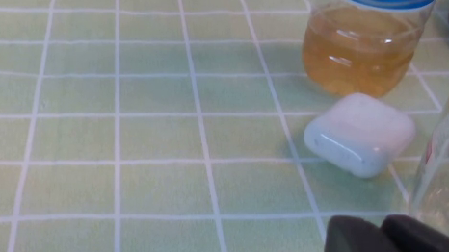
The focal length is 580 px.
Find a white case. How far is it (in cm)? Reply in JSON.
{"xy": [359, 134], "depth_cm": 30.0}
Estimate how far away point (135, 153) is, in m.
0.314
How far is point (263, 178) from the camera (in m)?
0.302
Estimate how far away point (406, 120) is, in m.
0.311
